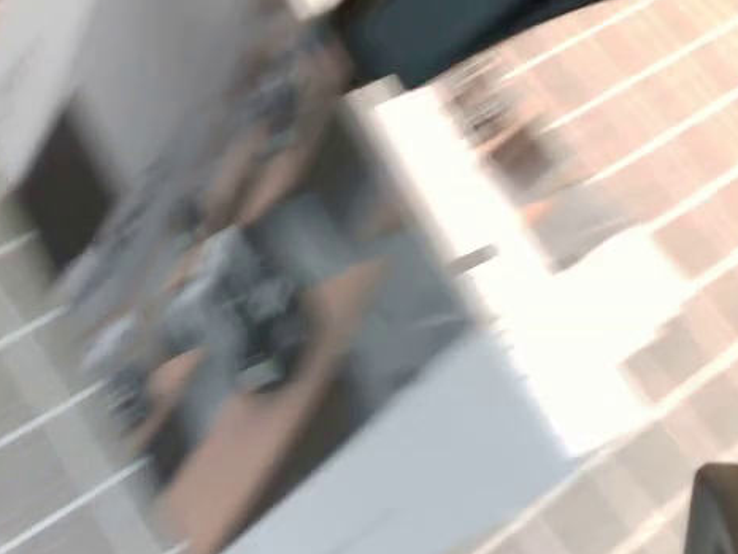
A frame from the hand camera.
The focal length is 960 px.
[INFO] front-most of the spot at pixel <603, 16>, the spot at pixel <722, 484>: spot at pixel <722, 484>
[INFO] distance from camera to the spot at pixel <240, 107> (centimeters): 29.5
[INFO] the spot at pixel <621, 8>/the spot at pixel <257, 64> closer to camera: spot at pixel <257, 64>
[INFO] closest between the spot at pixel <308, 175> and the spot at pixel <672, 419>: spot at pixel <308, 175>
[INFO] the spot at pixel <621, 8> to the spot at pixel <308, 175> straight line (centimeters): 40.5
